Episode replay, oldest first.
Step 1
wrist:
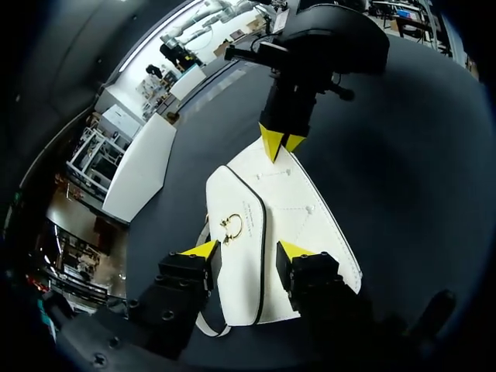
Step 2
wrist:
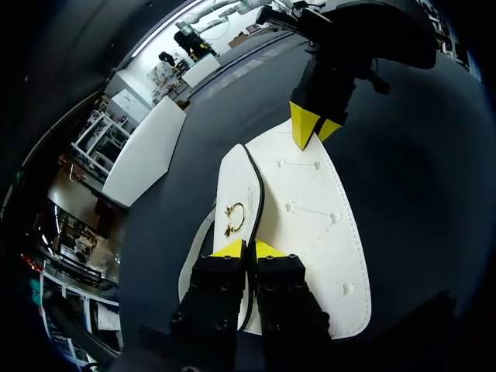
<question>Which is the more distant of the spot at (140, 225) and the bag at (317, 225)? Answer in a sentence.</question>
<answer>As for the spot at (140, 225) and the bag at (317, 225), the farther away is the spot at (140, 225).</answer>
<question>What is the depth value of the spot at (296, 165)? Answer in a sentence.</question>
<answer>Relative to the camera, the spot at (296, 165) sits at a depth of 0.145 m.</answer>
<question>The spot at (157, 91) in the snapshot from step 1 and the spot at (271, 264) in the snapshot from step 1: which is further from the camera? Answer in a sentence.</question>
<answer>Of the spot at (157, 91) in the snapshot from step 1 and the spot at (271, 264) in the snapshot from step 1, the camera is farther from the spot at (157, 91) in the snapshot from step 1.</answer>
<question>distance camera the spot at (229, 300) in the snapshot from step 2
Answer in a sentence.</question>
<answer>The distance between the camera and the spot at (229, 300) in the snapshot from step 2 comes out to 0.060 m.</answer>
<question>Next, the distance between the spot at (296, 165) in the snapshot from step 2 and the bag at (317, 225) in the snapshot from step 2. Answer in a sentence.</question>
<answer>The distance separating the spot at (296, 165) in the snapshot from step 2 and the bag at (317, 225) in the snapshot from step 2 is roughly 0.060 m.</answer>
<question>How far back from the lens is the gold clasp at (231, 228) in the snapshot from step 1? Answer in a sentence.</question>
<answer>The camera is separated from the gold clasp at (231, 228) in the snapshot from step 1 by 0.172 m.</answer>
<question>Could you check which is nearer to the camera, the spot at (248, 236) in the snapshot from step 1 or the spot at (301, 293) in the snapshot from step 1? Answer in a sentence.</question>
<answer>The nearer to the camera, of the spot at (248, 236) in the snapshot from step 1 and the spot at (301, 293) in the snapshot from step 1, is the spot at (301, 293) in the snapshot from step 1.</answer>
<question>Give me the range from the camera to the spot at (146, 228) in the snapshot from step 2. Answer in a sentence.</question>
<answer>The spot at (146, 228) in the snapshot from step 2 appears at a camera distance of 0.368 m.</answer>
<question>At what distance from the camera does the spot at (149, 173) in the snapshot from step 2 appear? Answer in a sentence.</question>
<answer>The spot at (149, 173) in the snapshot from step 2 has a depth from the camera of 0.443 m.</answer>
